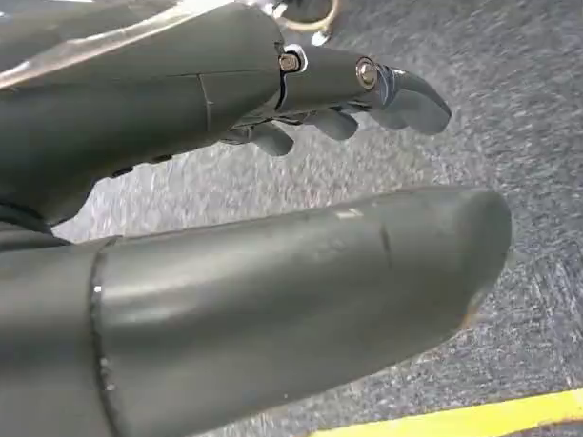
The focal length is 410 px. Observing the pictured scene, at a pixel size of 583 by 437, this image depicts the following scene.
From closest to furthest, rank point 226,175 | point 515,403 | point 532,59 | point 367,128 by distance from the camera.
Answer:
point 515,403
point 532,59
point 367,128
point 226,175

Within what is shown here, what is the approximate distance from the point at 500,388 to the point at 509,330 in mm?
78

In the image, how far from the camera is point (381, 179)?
73.7 cm

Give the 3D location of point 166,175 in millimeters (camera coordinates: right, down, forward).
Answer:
(-327, -113, 1116)

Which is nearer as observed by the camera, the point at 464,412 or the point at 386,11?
the point at 464,412

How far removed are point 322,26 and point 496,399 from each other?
79.8 centimetres

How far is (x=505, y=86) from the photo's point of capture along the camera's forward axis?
0.65 m

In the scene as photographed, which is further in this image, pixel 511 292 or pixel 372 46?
pixel 372 46

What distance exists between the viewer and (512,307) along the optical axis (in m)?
0.54

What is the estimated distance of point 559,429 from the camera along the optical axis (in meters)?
0.47

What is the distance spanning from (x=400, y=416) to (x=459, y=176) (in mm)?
386

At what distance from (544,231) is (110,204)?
1101 millimetres

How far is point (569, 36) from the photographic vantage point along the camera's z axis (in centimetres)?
61.1

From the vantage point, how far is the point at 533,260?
1.775 ft

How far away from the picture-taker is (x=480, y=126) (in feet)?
2.15

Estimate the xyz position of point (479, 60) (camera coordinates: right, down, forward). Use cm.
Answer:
(33.3, -28.1, 69.4)

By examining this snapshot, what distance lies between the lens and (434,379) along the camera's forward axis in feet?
1.87

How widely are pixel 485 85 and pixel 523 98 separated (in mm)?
72

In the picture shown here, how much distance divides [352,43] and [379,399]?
27.92 inches

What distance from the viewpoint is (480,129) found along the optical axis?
652 mm

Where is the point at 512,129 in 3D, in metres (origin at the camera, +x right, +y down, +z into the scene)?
(0.353, -0.143, 0.619)

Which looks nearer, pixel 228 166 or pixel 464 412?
pixel 464 412

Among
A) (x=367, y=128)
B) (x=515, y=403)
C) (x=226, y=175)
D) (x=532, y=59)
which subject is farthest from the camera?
(x=226, y=175)
